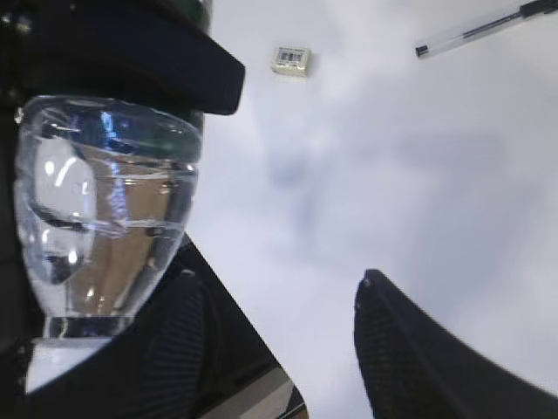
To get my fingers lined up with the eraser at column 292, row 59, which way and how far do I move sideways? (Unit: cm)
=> I'd say 2.0 cm to the right.
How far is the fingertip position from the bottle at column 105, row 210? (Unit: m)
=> Looks like 0.056 m.
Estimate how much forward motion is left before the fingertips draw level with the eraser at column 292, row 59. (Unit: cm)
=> Something like 29.5 cm.
